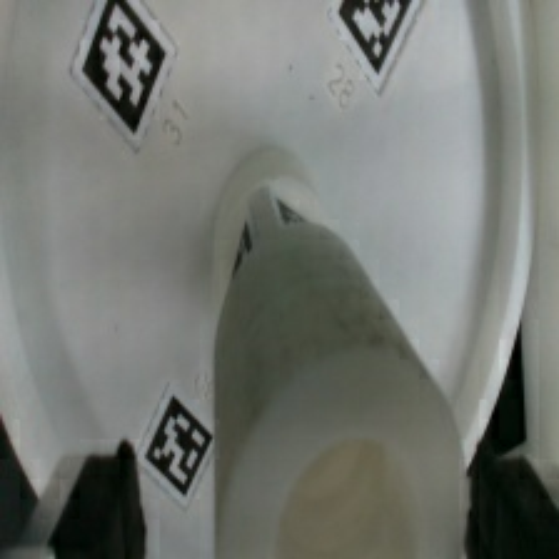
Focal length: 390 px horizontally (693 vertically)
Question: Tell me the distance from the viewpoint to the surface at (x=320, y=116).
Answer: about 14.5 centimetres

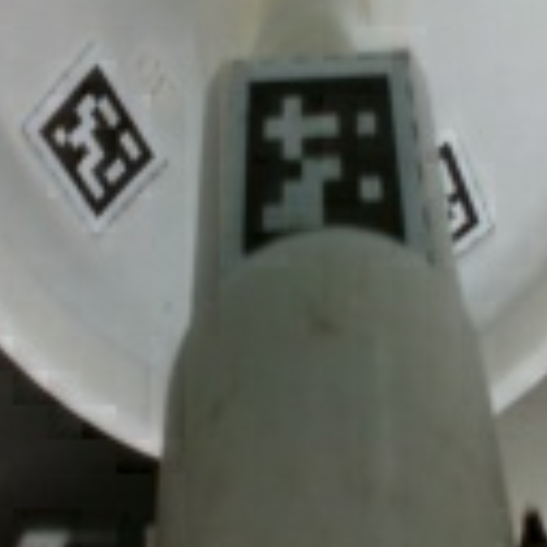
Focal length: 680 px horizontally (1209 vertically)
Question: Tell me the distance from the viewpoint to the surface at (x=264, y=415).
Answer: about 7.3 centimetres

